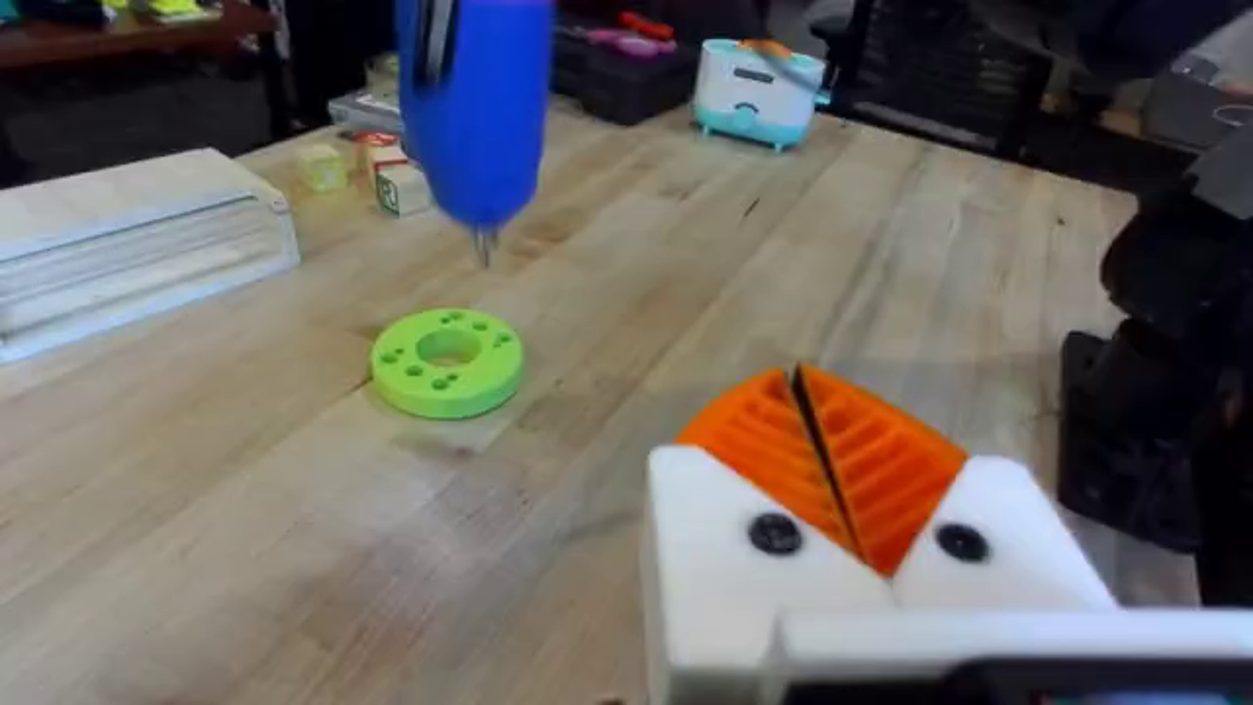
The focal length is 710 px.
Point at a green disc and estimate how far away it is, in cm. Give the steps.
Location: (445, 355)
Edges: (372, 364), (521, 364)
Span in pixels = 521 - 372 = 149 px
Actual span ≈ 8.5 cm
Distance from the camera = focal length * actual span / span in pixels = 710 * 8.5 / 149 = 40.5 cm
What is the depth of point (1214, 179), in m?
0.36
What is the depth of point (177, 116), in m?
2.75
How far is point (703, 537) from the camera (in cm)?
11.2
